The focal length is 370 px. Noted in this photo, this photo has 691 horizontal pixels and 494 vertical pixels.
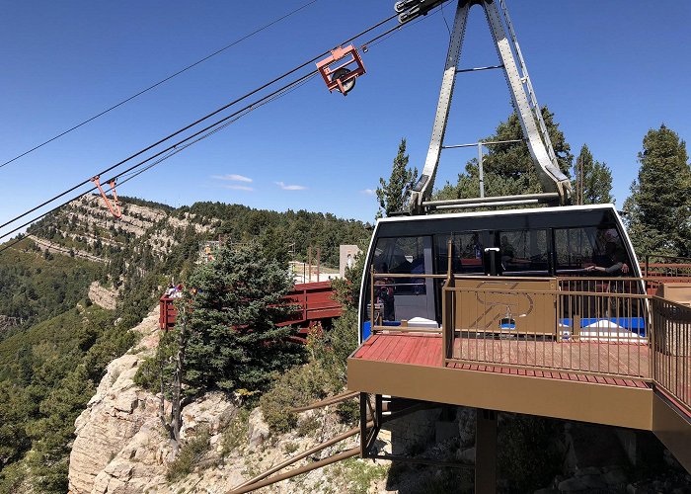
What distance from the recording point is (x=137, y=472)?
14.0m

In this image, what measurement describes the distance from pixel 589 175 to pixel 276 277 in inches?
975

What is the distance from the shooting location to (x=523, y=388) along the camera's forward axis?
375 centimetres

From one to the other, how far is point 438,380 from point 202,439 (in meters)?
12.7

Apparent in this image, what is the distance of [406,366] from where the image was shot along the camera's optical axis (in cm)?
421

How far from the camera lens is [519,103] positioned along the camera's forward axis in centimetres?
702

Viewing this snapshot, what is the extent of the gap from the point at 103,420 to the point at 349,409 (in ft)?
39.0

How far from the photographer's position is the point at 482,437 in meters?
4.90

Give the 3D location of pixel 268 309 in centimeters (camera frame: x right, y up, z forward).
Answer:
(-328, -265, 1562)

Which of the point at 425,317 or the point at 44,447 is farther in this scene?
the point at 44,447

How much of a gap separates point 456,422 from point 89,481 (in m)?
16.6

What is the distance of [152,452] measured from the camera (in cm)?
1452

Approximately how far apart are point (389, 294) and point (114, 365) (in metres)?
19.1

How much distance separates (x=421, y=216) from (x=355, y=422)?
7.99 meters

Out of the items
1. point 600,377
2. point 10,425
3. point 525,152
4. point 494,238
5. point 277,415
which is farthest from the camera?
point 10,425

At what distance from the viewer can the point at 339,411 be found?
11750 millimetres

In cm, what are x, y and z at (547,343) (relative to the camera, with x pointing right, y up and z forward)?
(261, -125, 478)

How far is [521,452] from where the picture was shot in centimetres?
680

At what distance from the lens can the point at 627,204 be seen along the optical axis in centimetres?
2803

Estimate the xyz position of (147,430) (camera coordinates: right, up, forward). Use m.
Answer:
(-8.04, -7.44, 14.99)

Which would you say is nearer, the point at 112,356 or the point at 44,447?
the point at 44,447

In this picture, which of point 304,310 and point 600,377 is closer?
point 600,377

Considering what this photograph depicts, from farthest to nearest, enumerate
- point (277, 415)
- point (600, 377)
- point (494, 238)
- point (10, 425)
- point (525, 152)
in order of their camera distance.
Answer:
1. point (10, 425)
2. point (525, 152)
3. point (277, 415)
4. point (494, 238)
5. point (600, 377)
